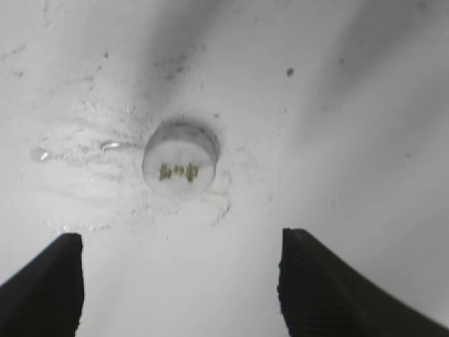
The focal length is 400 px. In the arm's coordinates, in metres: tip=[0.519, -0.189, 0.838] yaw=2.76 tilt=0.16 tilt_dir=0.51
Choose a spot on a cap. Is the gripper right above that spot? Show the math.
Cap: pixel (180, 158)
Where the gripper would land: (192, 182)
Offset right in the image ≈ -0.005 m
Offset up in the image ≈ 0.010 m
Image right, in the arm's axes = (cos(yaw), sin(yaw)) = (cos(2.76), sin(2.76)) = (-0.928, 0.372)
Image up, in the arm's axes = (-sin(yaw), cos(yaw)) = (-0.372, -0.928)
Move = offset right × image right + offset up × image up = -0.005 × (-0.928, 0.372) + 0.010 × (-0.372, -0.928) = (0.001, -0.011) m
Goal = tip + move = (0.519, -0.189) + (0.001, -0.011) = (0.520, -0.200) m
Length of the move = √(0.001² + (-0.011)²) = 0.011 m
Lined up (within 0.02 m)? 0.011 < 0.02, so yes
